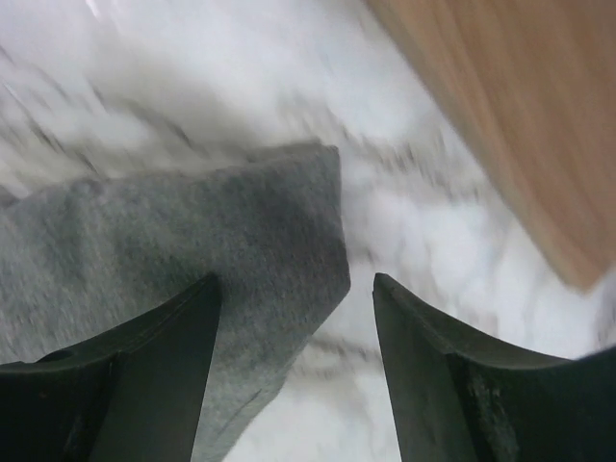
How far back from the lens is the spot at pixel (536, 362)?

Close to 63 millimetres.

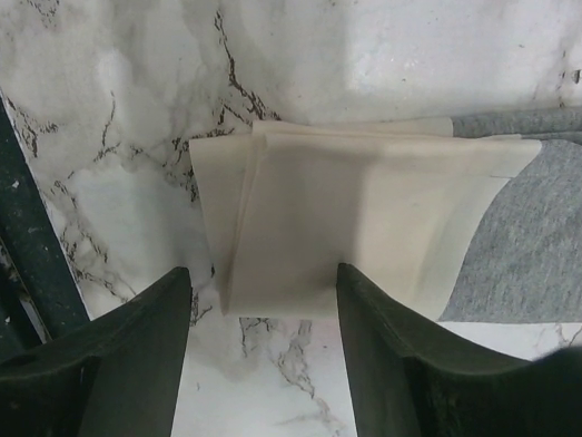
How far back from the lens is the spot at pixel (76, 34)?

Close to 108 millimetres.

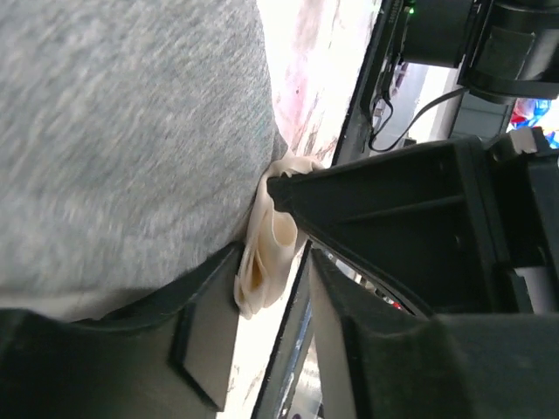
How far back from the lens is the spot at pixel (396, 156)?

Close to 143 millimetres.

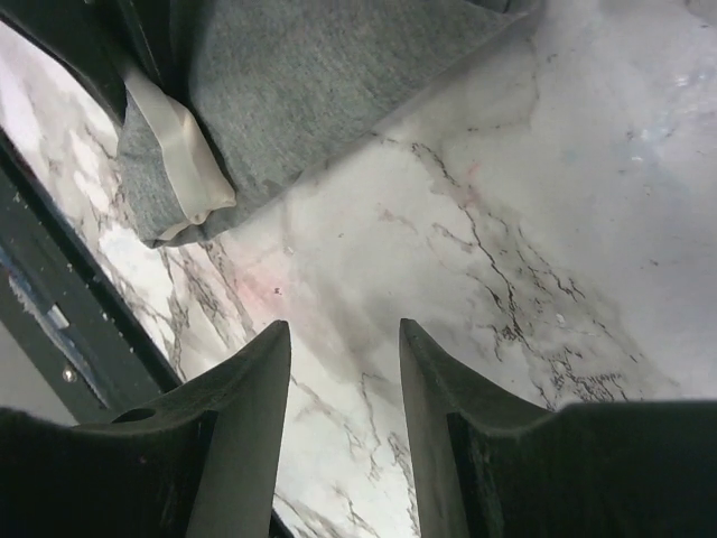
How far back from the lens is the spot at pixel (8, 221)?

Close to 280 millimetres.

